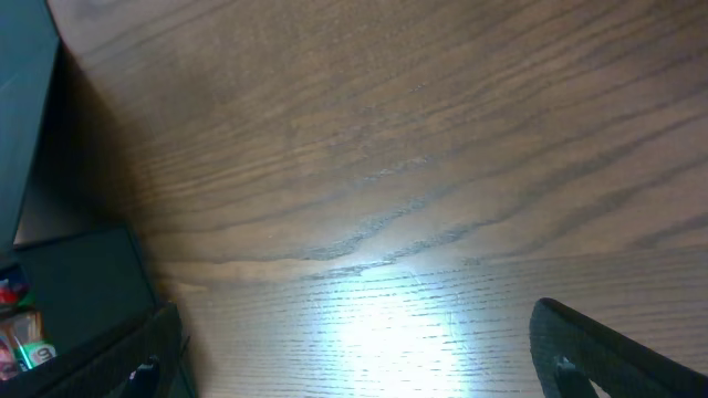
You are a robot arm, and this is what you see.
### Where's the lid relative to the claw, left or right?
left

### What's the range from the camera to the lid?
319 mm

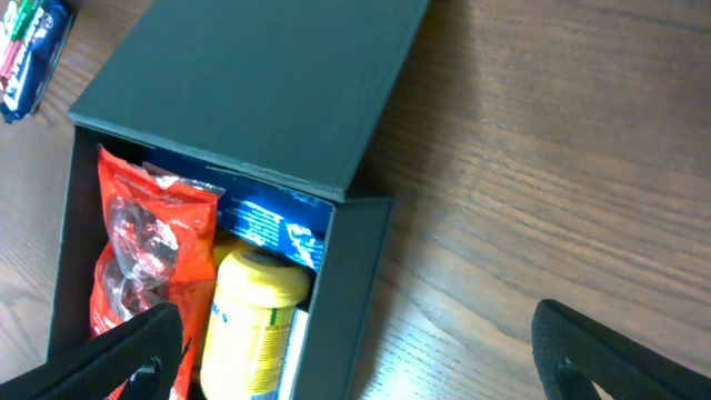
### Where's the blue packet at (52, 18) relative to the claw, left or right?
left

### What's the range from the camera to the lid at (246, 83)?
195 mm

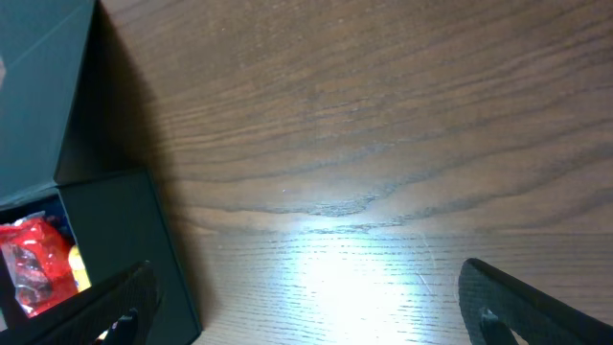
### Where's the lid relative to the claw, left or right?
left

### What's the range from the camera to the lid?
332 mm

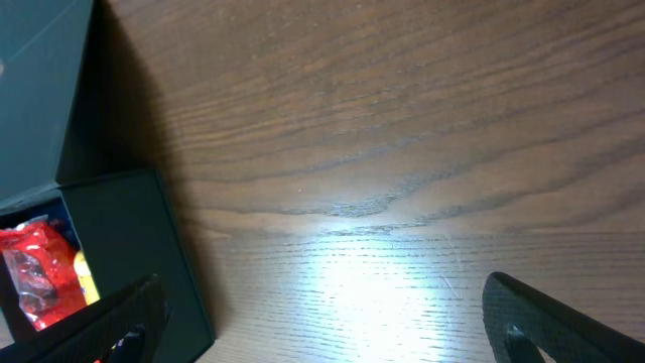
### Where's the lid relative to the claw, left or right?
left

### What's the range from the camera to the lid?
328 mm

